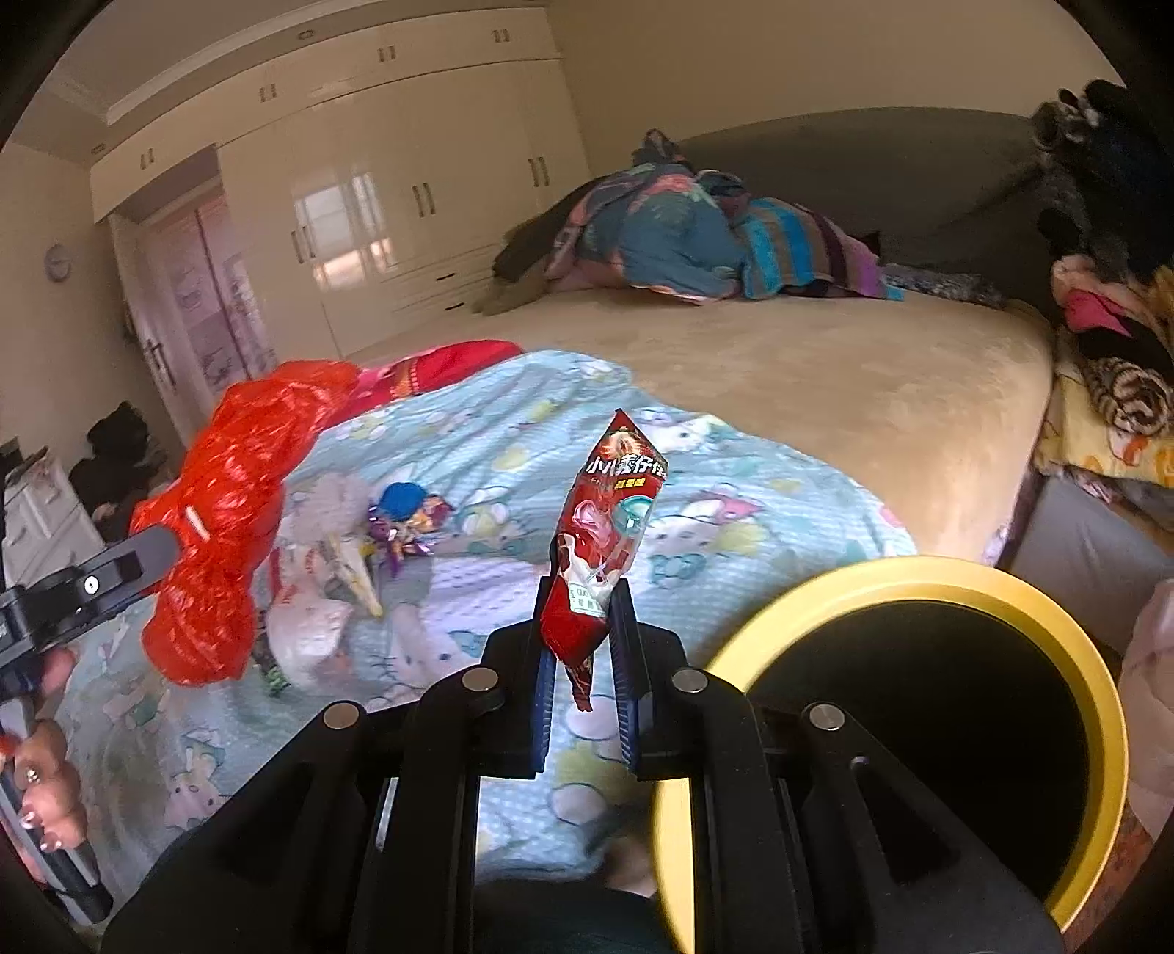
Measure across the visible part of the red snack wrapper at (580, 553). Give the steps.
Actual span ≈ 2.1 cm
Opposite edges: (552, 544), (627, 568)
Span in the image = √((627 − 552)² + (568 − 544)²) = 79 px
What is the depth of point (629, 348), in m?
0.83
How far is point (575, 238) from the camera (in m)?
1.41
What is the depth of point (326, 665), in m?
0.24
